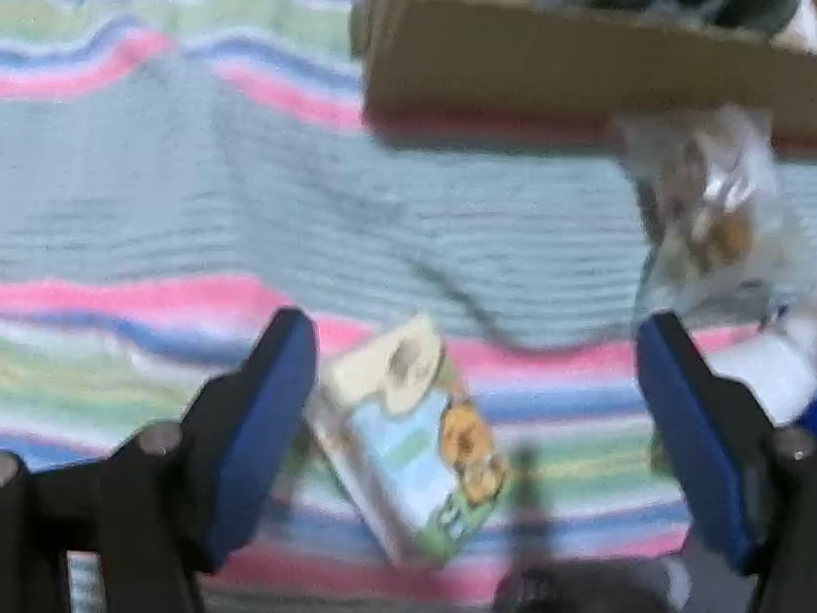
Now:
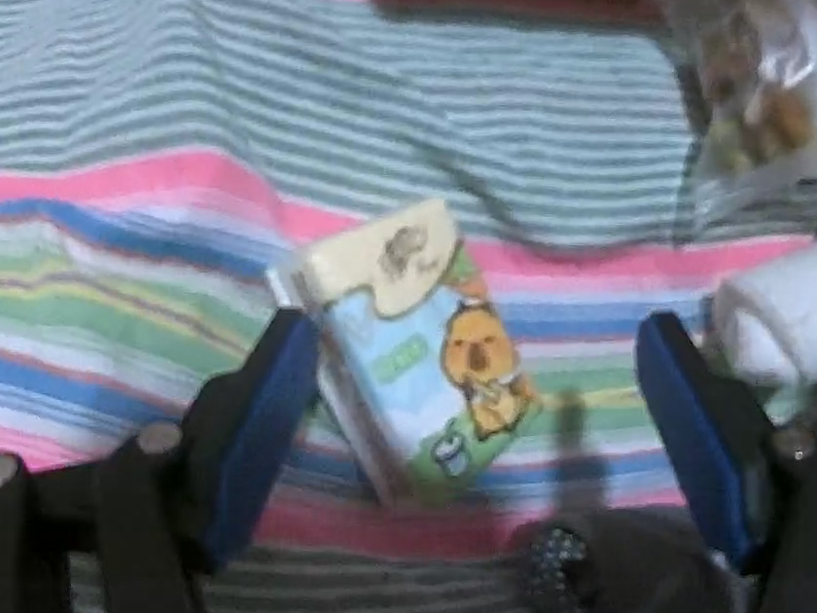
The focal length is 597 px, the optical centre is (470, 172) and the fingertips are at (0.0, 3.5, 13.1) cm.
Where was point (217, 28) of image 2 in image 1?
[243, 164]
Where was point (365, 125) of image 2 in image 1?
[370, 247]
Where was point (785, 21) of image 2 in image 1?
[730, 149]
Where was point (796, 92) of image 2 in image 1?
[737, 212]
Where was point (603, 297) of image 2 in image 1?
[572, 386]
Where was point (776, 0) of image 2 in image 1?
[723, 129]
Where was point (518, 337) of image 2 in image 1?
[498, 422]
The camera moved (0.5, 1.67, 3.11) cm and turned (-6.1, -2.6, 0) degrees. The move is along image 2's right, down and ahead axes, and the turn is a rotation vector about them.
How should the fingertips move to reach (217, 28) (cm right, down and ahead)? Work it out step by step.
Same point in image 1: (243, 164)
Lens distortion: too large to triangulate
Depth by eye ≈ 14.2 cm
Right of the camera ≈ -6.6 cm
Down from the camera ≈ -3.7 cm
From the fingertips = (right, down, depth) − fingertips = (-6.6, -3.7, 14.2) − (0.0, 3.5, 13.1) = (-6.6, -7.2, 1.1) cm
Between the fingers? no
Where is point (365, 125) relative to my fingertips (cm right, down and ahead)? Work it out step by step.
Same point in image 1: (370, 247)
Lens distortion: small
Corrected for the turn = (370, 247) rotated by (6.1, 2.6, 0) degrees = (398, 183)
Disparity in y = 183 − 125 = 58 px
Pixels from centre = 183 − 172 = 11 px
Depth = (focal length × move down − pixels from centre × move ahead) / disparity = (597 × 1.67 − 11 × 3.11) / 58 = (996.99 − 34.21) / 58 = 962.78 / 58 = 16.6 cm
Right of the camera = (x − centre x) × depth / focal length = (365 − 470) × 16.6 / 597 = -2.9 cm
Down from the camera = (y − centre y) × depth / focal length = (125 − 172) × 16.6 / 597 = -1.3 cm
From the fingertips = (right, down, depth) − fingertips = (-2.9, -1.3, 16.6) − (0.0, 3.5, 13.1) = (-2.9, -4.8, 3.5) cm
Between the fingers? no
